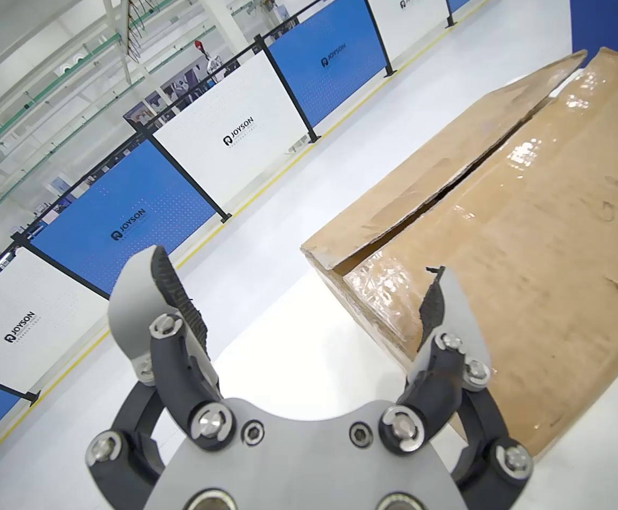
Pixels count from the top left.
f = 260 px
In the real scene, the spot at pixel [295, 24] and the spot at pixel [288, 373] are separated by 3.45 m, point to point.
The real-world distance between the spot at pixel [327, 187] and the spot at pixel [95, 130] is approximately 8.66 m.
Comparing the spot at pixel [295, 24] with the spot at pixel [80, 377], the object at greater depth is the spot at pixel [295, 24].
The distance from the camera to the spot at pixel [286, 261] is 1.72 m.
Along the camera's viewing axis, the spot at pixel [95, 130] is 7.04 m out.
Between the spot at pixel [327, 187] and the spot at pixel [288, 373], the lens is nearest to the spot at pixel [288, 373].
